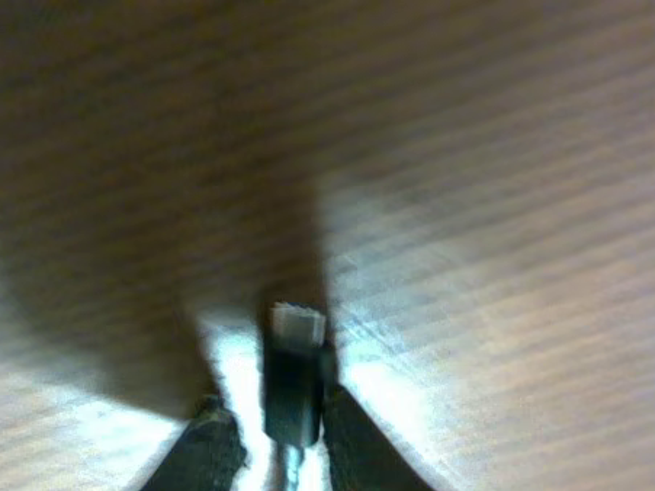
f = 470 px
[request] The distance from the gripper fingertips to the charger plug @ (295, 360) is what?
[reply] 2.1 cm.
